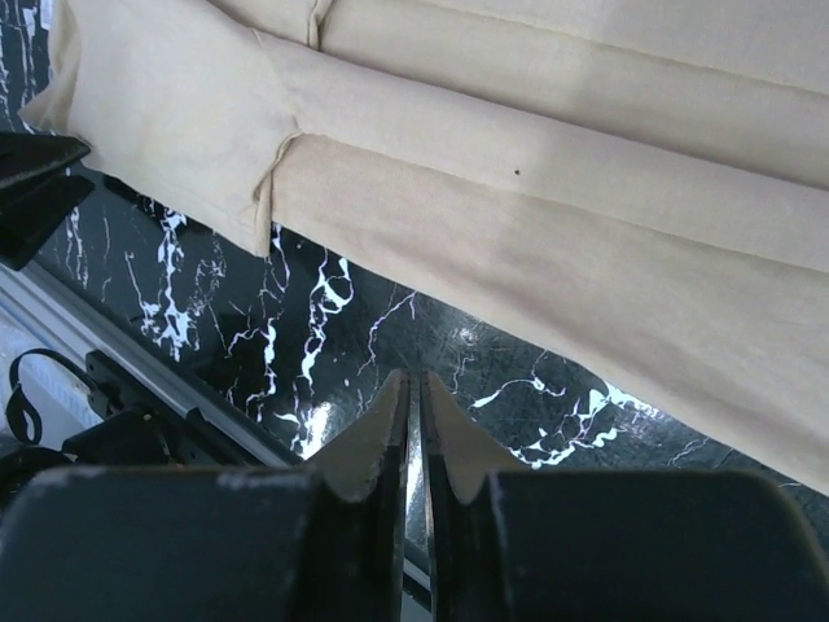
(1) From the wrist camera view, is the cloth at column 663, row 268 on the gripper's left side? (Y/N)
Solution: N
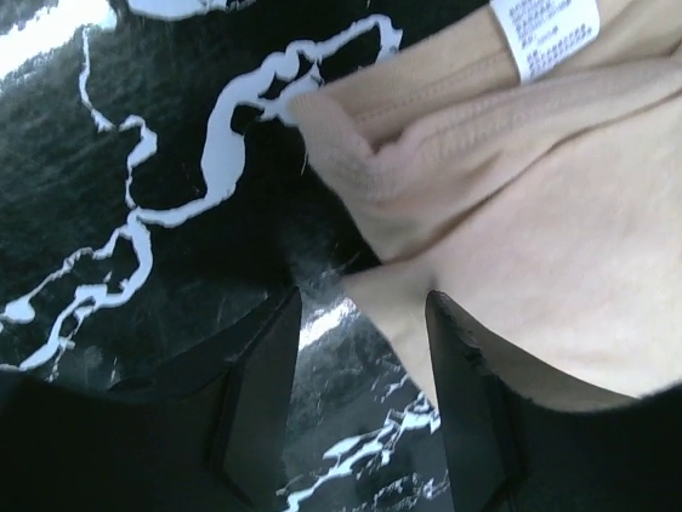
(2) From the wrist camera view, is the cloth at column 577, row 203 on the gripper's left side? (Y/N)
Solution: N
